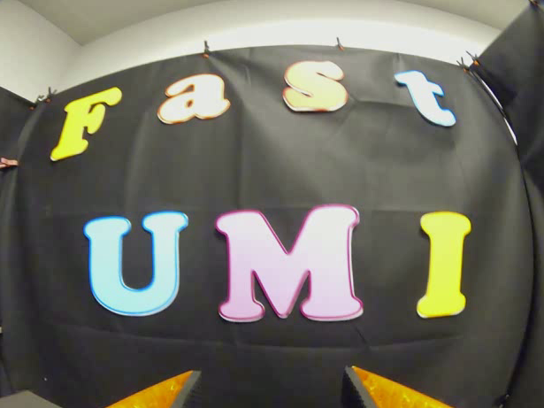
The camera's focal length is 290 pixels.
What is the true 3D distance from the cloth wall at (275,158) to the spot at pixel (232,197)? Approximately 16.0 cm.
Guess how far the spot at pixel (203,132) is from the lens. Approximately 77.3 cm.
